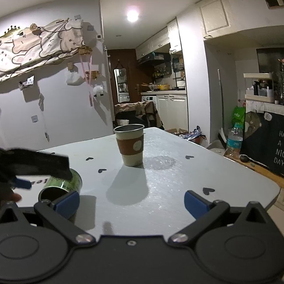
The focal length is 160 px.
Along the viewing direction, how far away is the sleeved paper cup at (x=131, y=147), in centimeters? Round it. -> It's roughly 42 centimeters from the lens.
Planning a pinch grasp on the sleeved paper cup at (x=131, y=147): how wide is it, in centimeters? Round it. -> The sleeved paper cup at (x=131, y=147): about 7 centimeters.
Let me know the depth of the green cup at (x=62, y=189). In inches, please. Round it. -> It's 10 inches away.
